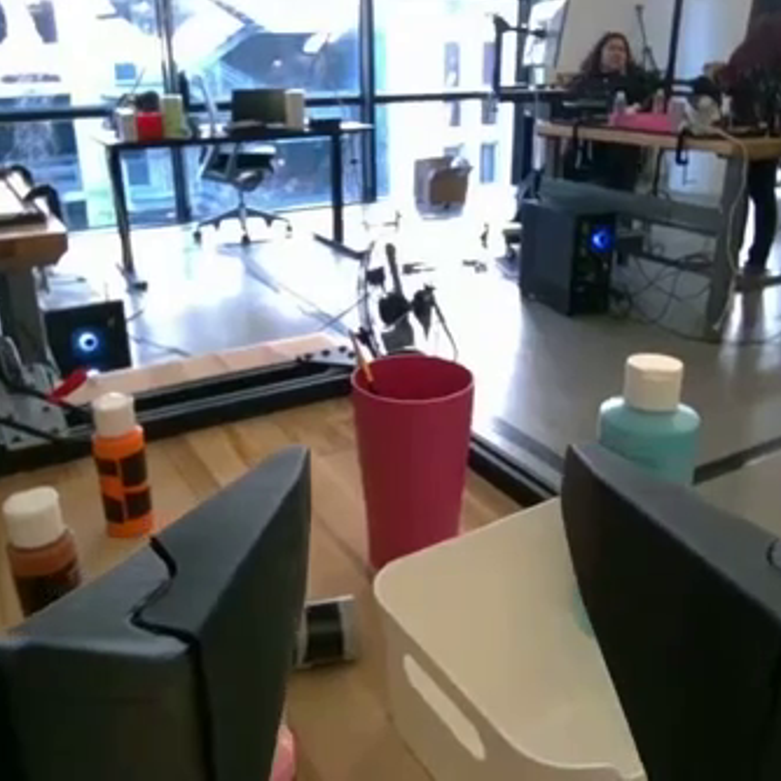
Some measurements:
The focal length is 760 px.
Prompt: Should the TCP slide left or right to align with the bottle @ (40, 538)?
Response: Left!

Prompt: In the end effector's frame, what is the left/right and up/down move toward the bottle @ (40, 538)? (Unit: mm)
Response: Left: 188mm; down: 173mm.

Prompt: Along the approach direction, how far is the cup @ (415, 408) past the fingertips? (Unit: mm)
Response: About 303mm.

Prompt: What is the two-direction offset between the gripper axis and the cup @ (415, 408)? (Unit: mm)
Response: Right: 8mm; down: 128mm.

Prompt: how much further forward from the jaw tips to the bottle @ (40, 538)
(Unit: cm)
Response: Approximately 23.8cm.

